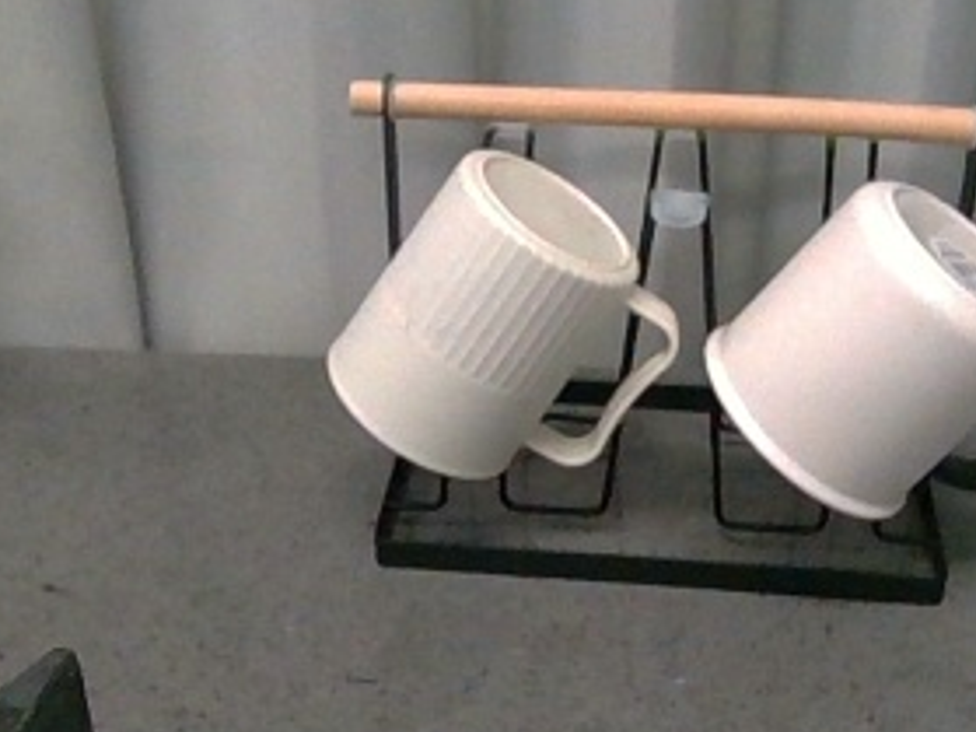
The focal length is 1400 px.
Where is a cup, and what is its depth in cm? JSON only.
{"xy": [512, 278], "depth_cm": 47.1}
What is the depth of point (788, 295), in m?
0.49
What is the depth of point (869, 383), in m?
0.47
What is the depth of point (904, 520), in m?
0.58
